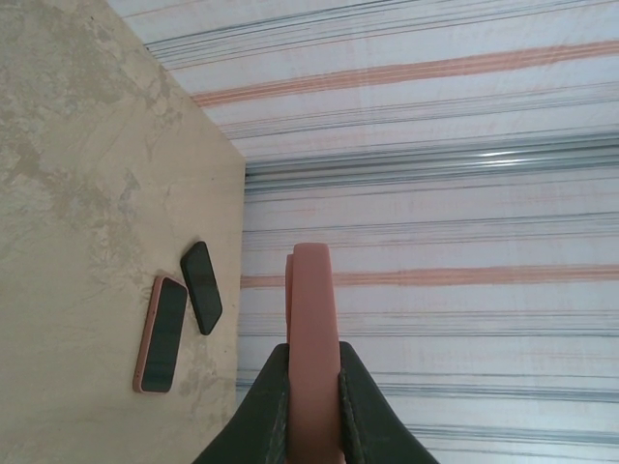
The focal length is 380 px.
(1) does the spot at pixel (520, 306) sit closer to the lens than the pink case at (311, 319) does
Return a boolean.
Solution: false
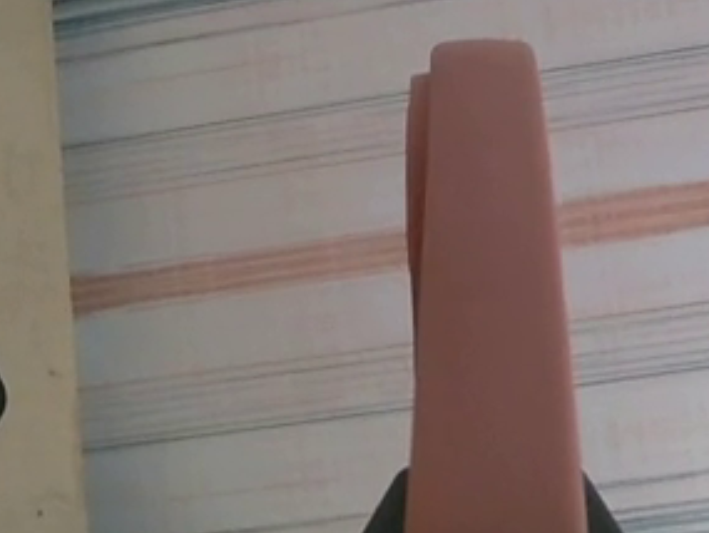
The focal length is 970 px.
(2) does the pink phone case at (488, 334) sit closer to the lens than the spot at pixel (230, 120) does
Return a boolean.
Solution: true
